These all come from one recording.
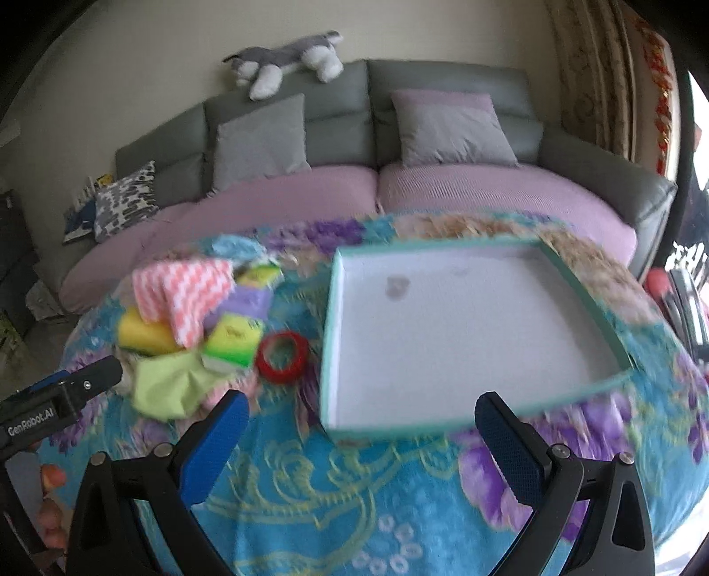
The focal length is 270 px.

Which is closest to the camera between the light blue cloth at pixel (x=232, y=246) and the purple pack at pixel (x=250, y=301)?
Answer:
The purple pack.
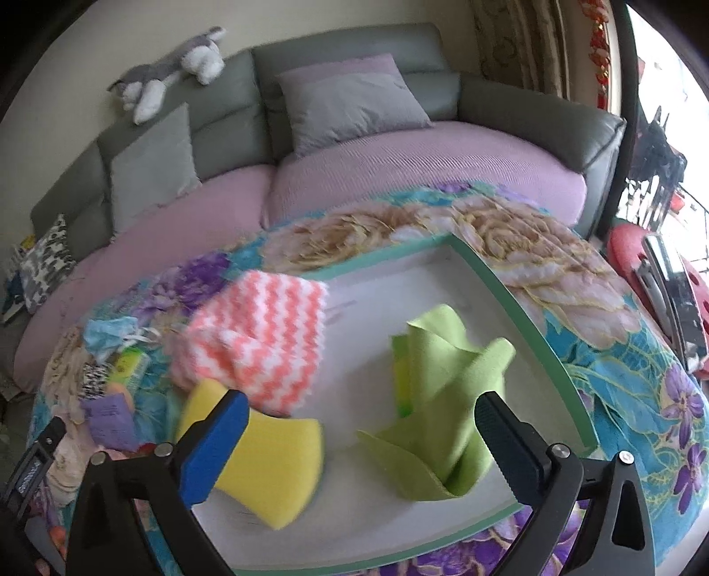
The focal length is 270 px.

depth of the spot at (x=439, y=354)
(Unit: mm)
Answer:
164 millimetres.
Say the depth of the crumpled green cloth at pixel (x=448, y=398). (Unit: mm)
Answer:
117 millimetres.
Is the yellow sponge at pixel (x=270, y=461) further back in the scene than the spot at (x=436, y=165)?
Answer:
Nope.
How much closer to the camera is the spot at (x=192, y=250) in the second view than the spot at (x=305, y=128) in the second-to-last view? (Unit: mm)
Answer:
467 millimetres.
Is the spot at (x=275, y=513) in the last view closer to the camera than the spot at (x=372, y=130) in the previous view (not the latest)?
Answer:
Yep.
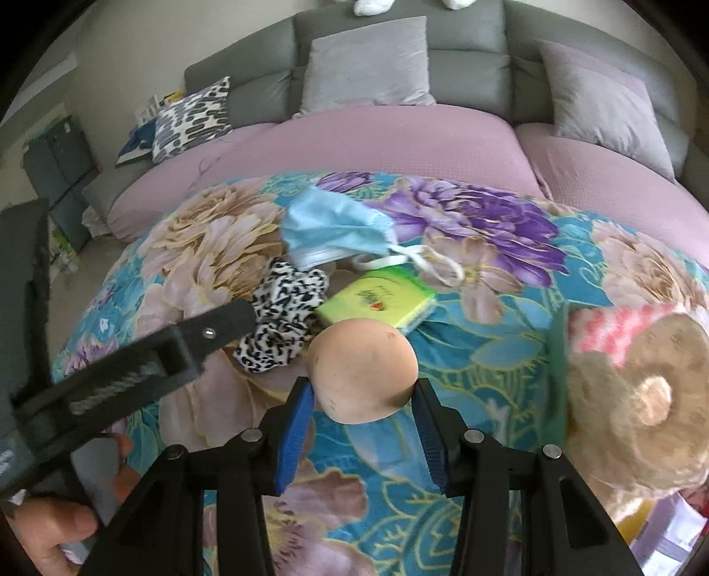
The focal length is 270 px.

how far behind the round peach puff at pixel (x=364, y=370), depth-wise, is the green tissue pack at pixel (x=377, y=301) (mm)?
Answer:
58 millimetres.
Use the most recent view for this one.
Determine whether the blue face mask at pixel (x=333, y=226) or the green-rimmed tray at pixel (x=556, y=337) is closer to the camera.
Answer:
The green-rimmed tray.
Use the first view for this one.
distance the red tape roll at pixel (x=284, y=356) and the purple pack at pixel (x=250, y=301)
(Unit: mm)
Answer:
77 millimetres.
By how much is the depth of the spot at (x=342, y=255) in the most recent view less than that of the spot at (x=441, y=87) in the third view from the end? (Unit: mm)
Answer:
609 millimetres.
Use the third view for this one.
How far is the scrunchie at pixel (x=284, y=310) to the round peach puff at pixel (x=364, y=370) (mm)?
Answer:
75 millimetres.
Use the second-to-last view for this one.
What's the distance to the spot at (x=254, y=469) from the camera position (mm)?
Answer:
133 millimetres.
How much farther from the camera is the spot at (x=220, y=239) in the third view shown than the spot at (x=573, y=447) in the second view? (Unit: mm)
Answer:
151 millimetres.
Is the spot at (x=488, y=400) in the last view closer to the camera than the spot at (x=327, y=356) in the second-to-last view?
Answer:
Yep.
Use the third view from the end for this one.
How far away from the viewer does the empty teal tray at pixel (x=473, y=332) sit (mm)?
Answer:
255 millimetres.
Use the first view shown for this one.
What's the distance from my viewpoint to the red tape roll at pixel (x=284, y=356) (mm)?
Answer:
268 millimetres.
